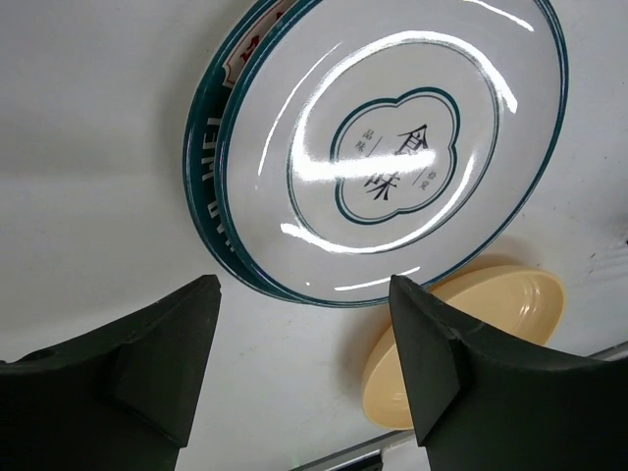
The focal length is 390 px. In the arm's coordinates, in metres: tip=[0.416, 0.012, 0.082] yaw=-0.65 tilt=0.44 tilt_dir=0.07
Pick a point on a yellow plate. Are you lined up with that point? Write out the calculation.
Yellow plate: pixel (520, 299)
Where the gripper would land: (273, 225)
Gap right in the image ≈ 0.211 m
Gap up in the image ≈ -0.132 m
Image right, in the arm's axes = (cos(yaw), sin(yaw)) = (cos(-0.65), sin(-0.65)) = (0.796, -0.605)
Image up, in the arm's axes = (-sin(yaw), cos(yaw)) = (0.605, 0.796)
Move = gap right × image right + gap up × image up = 0.211 × (0.796, -0.605) + (-0.132) × (0.605, 0.796) = (0.088, -0.233) m
New position = tip + move = (0.416, 0.012) + (0.088, -0.233) = (0.504, -0.221) m
Length of the move = √(0.088² + (-0.233)²) = 0.249 m
Lined up (within 0.02 m)? 0.249 ≥ 0.02, so no
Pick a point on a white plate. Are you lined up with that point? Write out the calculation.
White plate: pixel (391, 128)
Where the gripper would land: (273, 225)
Gap right in the image ≈ 0.060 m
Gap up in the image ≈ 0.038 m
Image right, in the arm's axes = (cos(yaw), sin(yaw)) = (cos(-0.65), sin(-0.65)) = (0.796, -0.605)
Image up, in the arm's axes = (-sin(yaw), cos(yaw)) = (0.605, 0.796)
Move = gap right × image right + gap up × image up = 0.060 × (0.796, -0.605) + 0.038 × (0.605, 0.796) = (0.071, -0.006) m
New position = tip + move = (0.416, 0.012) + (0.071, -0.006) = (0.487, 0.006) m
Length of the move = √(0.071² + (-0.006)²) = 0.071 m
Lined up (within 0.02 m)? 0.071 ≥ 0.02, so no
